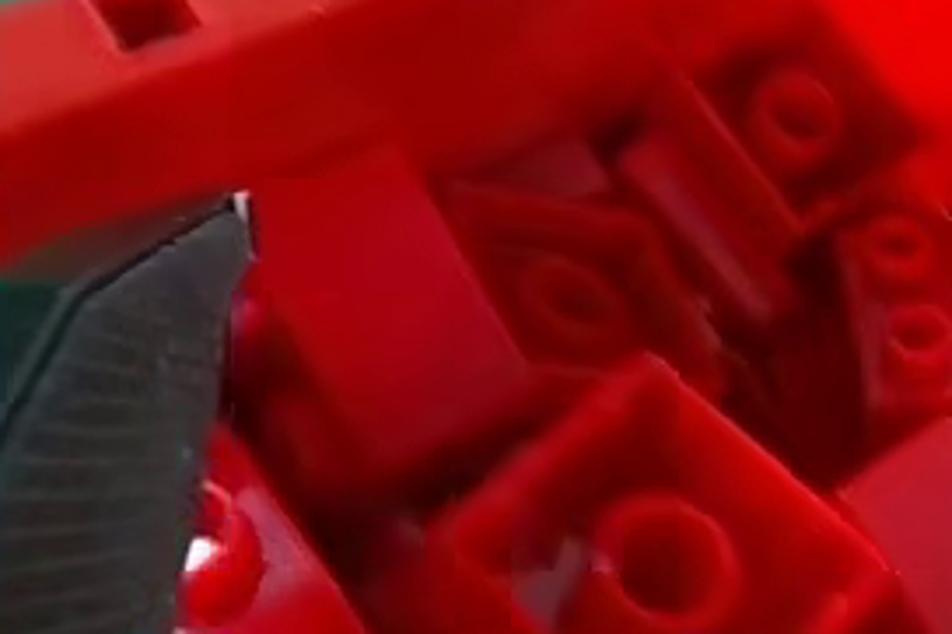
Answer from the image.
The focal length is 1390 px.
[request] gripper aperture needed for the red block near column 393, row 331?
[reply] 1.9 cm
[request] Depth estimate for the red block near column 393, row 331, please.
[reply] 13.7 cm
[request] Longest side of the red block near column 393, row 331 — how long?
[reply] 3.2 cm
